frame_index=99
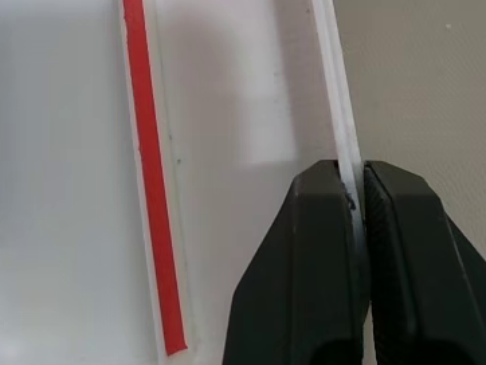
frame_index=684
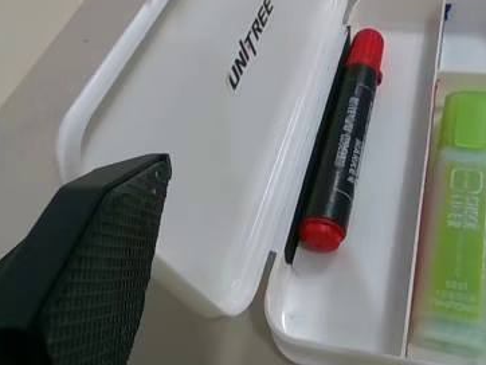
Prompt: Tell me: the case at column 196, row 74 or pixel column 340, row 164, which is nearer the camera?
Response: the case at column 196, row 74

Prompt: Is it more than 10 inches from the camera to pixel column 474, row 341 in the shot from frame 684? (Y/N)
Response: N

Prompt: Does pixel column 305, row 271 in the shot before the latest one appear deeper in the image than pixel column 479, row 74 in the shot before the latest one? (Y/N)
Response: N

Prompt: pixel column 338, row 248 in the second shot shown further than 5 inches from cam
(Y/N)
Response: Y

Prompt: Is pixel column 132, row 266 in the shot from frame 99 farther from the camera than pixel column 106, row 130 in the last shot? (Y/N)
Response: N

